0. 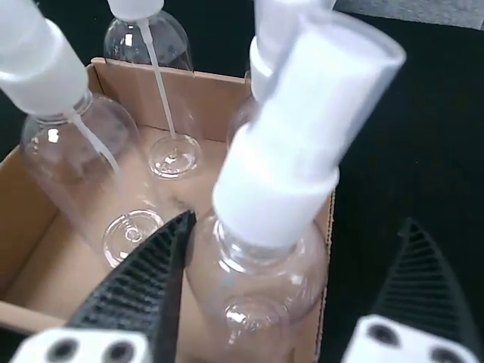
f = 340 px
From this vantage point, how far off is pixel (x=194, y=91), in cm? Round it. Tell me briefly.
Approximately 20 cm.

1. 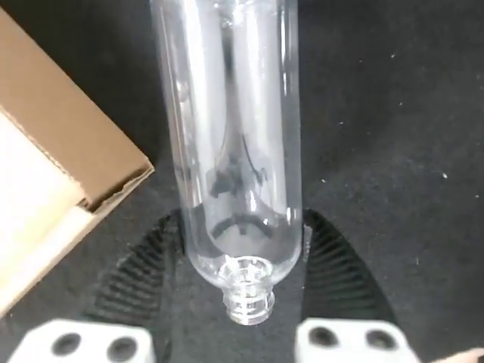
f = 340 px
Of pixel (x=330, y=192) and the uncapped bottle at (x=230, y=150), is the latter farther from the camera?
nope

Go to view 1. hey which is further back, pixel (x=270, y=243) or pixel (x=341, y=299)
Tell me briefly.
Pixel (x=270, y=243) is deeper.

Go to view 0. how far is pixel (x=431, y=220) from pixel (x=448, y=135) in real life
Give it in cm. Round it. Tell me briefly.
I'd say 8 cm.

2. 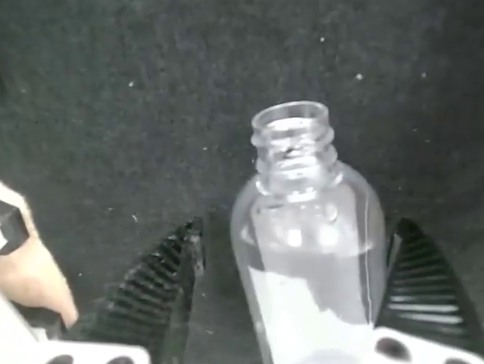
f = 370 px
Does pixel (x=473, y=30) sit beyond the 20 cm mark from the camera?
nope

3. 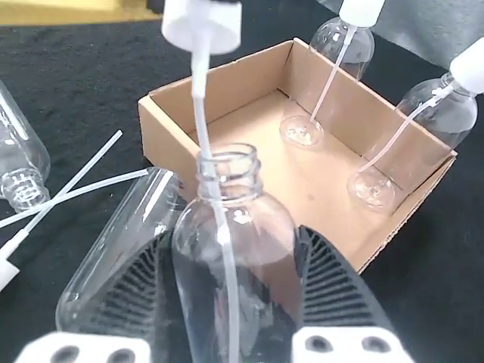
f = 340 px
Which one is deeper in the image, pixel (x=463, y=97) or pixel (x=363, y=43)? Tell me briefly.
Pixel (x=363, y=43) sits farther back.

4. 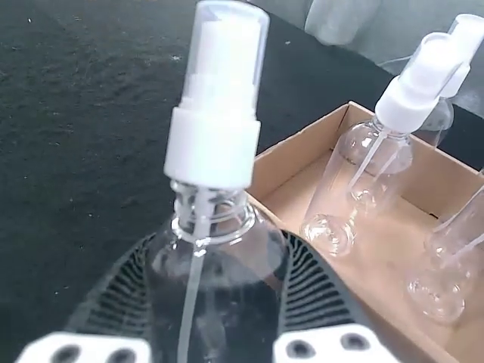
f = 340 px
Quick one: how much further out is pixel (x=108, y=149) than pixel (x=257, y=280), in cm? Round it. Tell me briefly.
Around 17 cm deeper.

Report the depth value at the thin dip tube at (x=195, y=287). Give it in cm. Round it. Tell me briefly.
Roughly 9 cm from the viewpoint.

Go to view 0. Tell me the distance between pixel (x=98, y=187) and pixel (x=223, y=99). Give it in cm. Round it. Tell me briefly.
Roughly 10 cm in a straight line.

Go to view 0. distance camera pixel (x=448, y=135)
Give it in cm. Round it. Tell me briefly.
About 24 cm from the camera.

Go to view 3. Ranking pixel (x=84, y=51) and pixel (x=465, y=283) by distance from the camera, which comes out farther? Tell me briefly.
I think pixel (x=84, y=51).

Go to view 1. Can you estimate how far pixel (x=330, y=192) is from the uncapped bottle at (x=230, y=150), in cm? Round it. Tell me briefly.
Roughly 6 cm in a straight line.

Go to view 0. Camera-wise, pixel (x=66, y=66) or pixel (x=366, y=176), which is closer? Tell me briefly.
Should be pixel (x=66, y=66).

